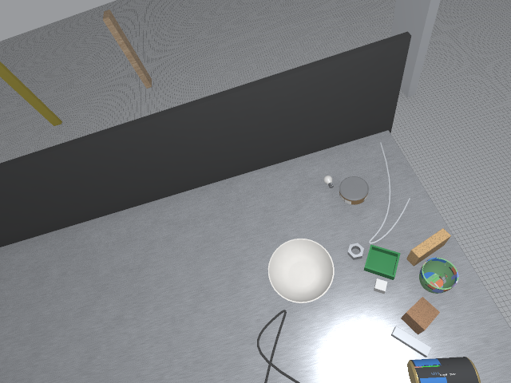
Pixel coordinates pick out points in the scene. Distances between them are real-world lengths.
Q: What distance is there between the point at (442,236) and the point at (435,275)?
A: 0.102 m.
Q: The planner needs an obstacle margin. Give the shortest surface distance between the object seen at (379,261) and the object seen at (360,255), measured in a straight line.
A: 0.013 m.
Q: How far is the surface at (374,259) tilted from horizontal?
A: 0°.
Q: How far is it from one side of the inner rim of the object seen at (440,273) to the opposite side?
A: 0.070 m.
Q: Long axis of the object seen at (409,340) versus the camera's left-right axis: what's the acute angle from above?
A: 36°.
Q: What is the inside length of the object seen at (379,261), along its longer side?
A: 0.066 m.
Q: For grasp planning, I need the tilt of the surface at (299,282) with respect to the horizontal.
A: 0°.
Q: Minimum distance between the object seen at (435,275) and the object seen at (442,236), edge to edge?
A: 0.016 m.
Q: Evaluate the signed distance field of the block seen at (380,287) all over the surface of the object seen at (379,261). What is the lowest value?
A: 0.017 m.
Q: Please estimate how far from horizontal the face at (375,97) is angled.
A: 90°.
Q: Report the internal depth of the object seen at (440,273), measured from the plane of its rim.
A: 0.073 m.
